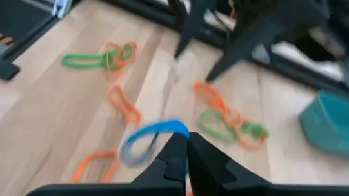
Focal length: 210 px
- the surface at <286, 86> compared to the surface at <71, 83>, nearer: surface at <71, 83>
- more remote of the surface at <62, 114> and the surface at <152, 10>: surface at <152, 10>
- the surface at <98, 173> depth value (centimeters): 23.8
- the surface at <215, 130> camera distance (centimeters): 34.3
